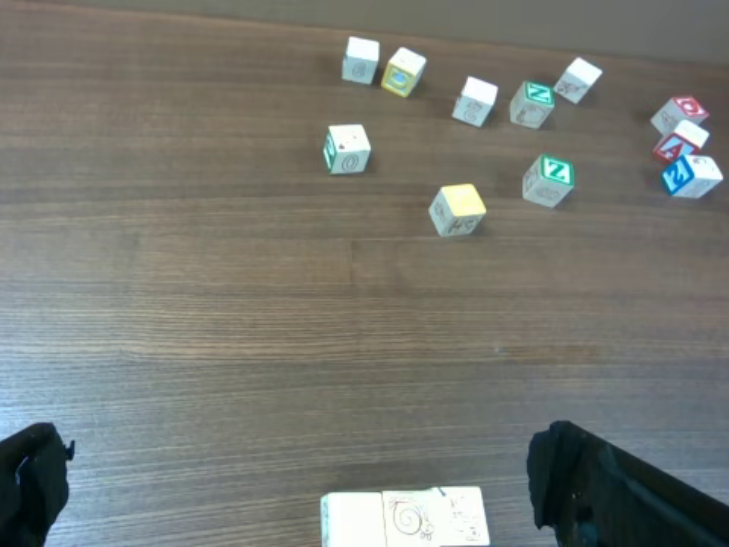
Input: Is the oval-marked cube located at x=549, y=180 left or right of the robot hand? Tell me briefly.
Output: Should be right.
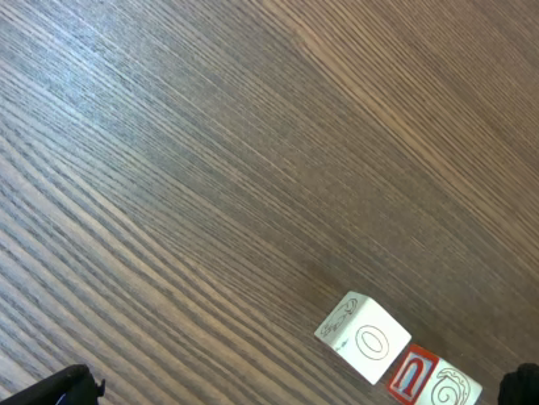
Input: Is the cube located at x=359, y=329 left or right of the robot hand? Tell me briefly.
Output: Should be right.
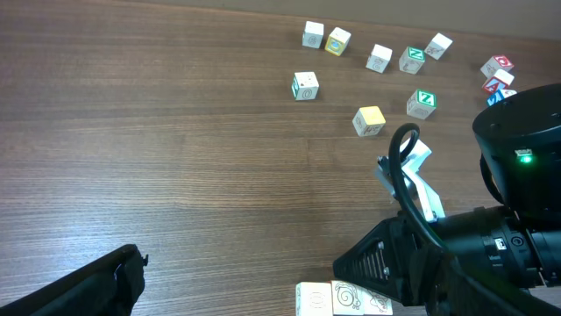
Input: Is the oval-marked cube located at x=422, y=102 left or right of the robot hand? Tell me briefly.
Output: Should be right.
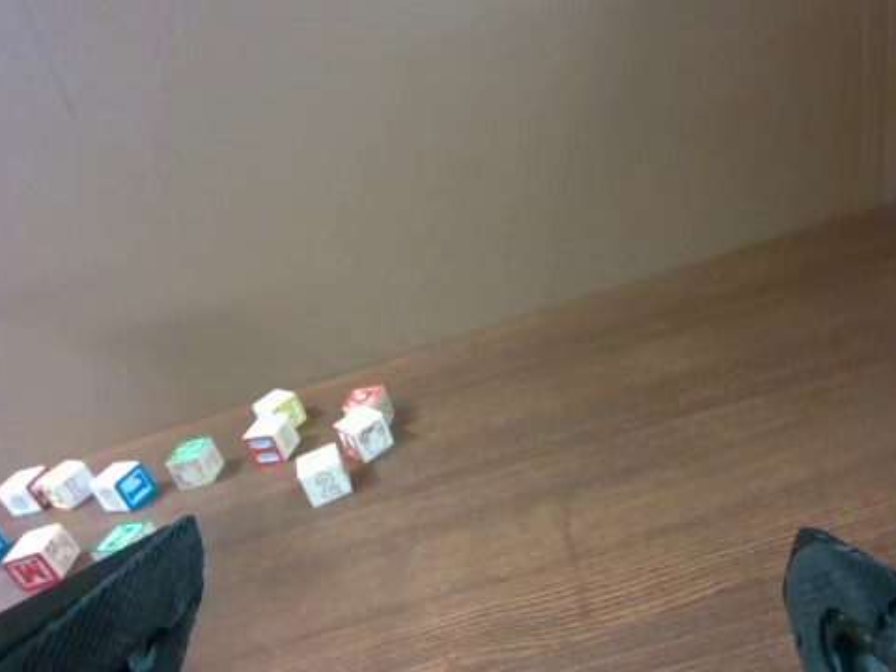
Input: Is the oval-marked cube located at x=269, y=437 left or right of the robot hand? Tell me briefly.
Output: Should be left.
